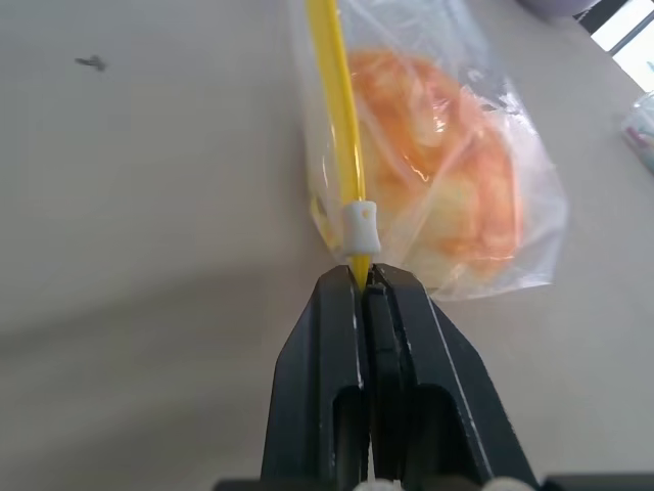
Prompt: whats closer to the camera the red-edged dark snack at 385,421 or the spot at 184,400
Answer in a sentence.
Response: I can't answer that: there isn't a red-edged dark snack in the photo.

Prompt: How far back from the lens is the spot at 406,253? No need to be exact. Tell me briefly.
Response: The camera is 12 cm from the spot at 406,253.

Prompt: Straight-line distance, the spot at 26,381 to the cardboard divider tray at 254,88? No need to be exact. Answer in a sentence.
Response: I don't see any cardboard divider tray in this image.

Prompt: Find the small white slider and give the pixel.
Response: 360,226

Prompt: For this image, determine the depth of the spot at 543,268. No need to be exact. Tell me briefly.
Response: Its depth is about 17 cm.

